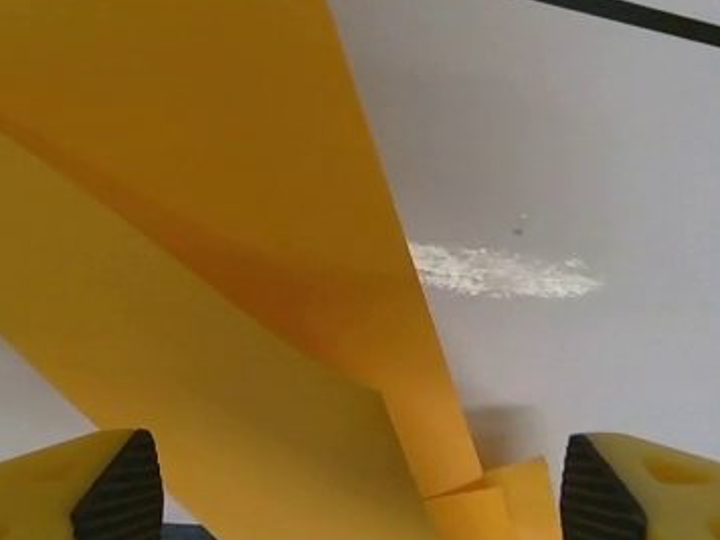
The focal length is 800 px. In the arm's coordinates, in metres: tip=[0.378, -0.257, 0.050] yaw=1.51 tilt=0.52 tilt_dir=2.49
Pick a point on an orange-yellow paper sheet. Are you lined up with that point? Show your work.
Orange-yellow paper sheet: at (158, 55)
Going straight down, the gripper lands at: (306, 398)
Error right in the image ≈ -0.021 m
Error up in the image ≈ 0.052 m
Image right, in the arm's axes = (cos(yaw), sin(yaw)) = (cos(1.51), sin(1.51)) = (0.061, 0.998)
Image up, in the arm's axes = (-sin(yaw), cos(yaw)) = (-0.998, 0.061)
Move = error right × image right + error up × image up = -0.021 × (0.061, 0.998) + 0.052 × (-0.998, 0.061) = (-0.053, -0.018) m
New position = tip + move = (0.378, -0.257) + (-0.053, -0.018) = (0.325, -0.275) m
Distance to move = √((-0.053)² + (-0.018)²) = 0.056 m
Lined up (within 0.02 m)? 0.056 ≥ 0.02, so no
